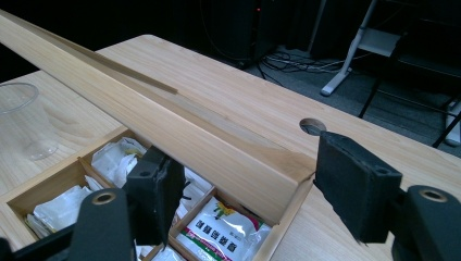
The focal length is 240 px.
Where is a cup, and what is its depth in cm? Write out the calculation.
Position in the image: (27, 136)
Edges: (28, 84), (28, 158)
Apparent span = 158 - 84 = 74 px
Physical span: about 10.5 cm
Depth = focal length * physical span / apparent span = 240 * 10.5 / 74 = 34.1 cm
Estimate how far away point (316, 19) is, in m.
2.098
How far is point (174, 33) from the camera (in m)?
1.506
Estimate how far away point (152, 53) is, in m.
0.603
